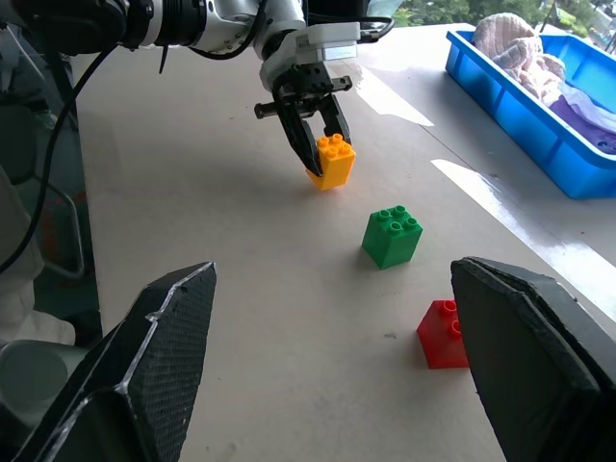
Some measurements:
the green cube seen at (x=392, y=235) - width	46 millimeters
